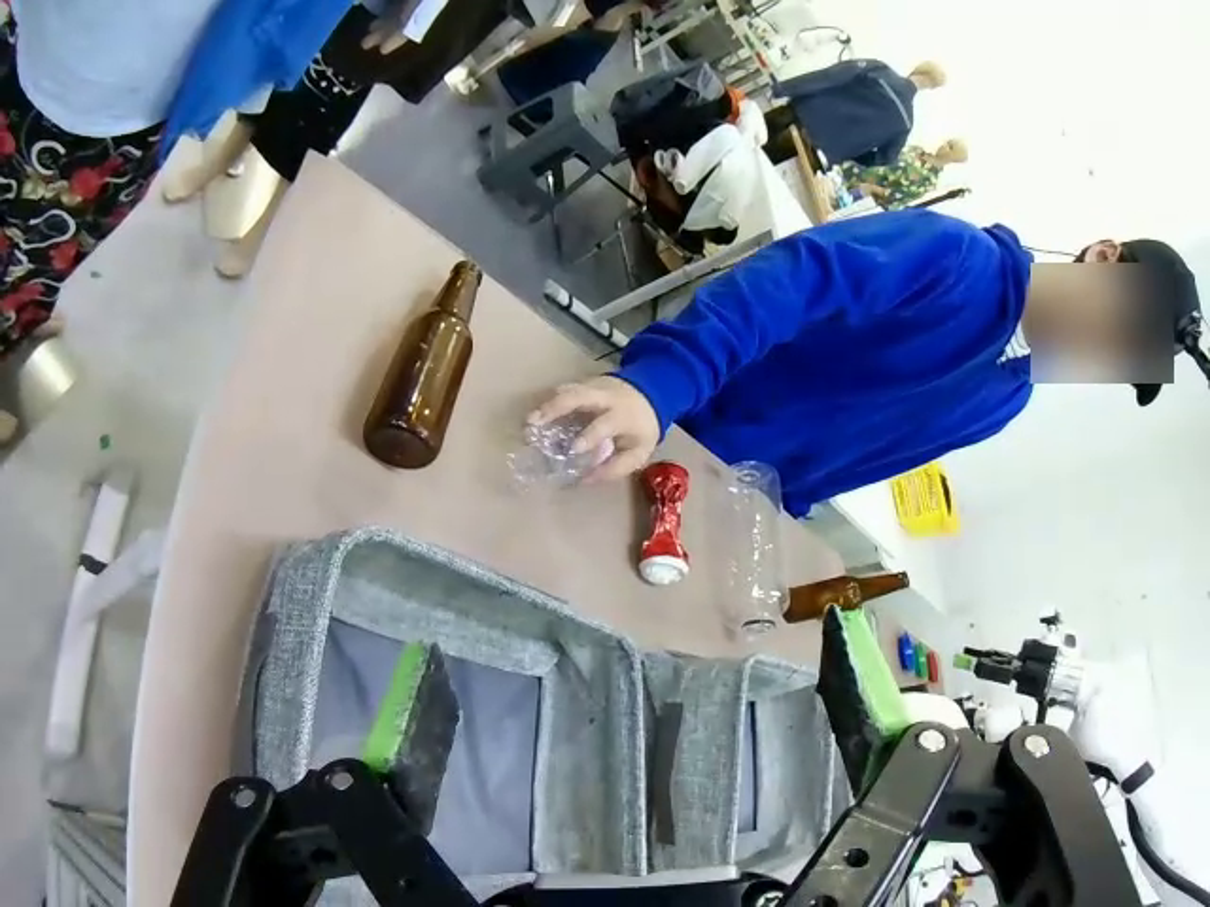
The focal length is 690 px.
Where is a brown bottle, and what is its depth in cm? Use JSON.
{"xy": [418, 395], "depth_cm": 45.1}
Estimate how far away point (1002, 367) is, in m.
0.839
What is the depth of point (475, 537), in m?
0.521
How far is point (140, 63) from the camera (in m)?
0.282
